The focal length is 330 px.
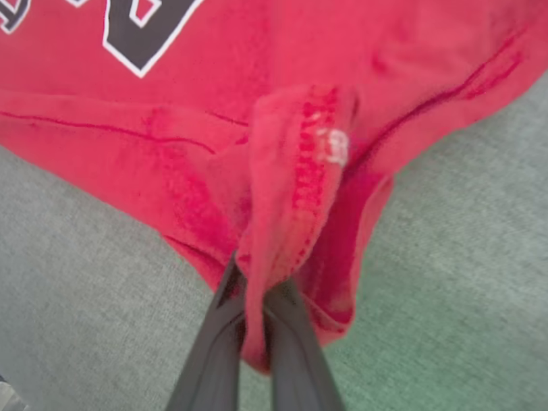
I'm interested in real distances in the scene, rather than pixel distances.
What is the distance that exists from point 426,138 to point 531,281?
6.1 centimetres

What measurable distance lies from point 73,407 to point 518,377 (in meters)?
0.20

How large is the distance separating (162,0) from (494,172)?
0.507 feet

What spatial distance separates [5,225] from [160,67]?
0.422 feet

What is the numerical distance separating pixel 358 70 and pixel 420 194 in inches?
2.05

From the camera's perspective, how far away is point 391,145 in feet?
0.39

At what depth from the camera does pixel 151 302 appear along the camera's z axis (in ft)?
0.51

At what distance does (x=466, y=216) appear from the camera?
12.6 centimetres

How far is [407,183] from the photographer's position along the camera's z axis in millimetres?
133

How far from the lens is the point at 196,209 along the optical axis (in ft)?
0.46

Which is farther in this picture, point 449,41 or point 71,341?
point 71,341

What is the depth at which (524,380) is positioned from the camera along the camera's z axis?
0.12 metres

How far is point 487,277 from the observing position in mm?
124

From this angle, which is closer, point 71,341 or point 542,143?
point 542,143

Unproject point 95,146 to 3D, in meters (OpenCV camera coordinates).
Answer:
(-0.084, -0.028, 0.151)

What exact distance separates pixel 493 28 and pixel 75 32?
0.18m

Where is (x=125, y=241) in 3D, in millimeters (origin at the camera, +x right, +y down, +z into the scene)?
(-73, 18, 160)

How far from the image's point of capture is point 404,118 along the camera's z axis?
0.12m

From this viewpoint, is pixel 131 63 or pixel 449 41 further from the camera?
pixel 131 63

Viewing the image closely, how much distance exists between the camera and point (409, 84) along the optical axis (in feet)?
0.39

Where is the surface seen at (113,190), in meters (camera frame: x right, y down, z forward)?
(-0.075, -0.007, 0.150)
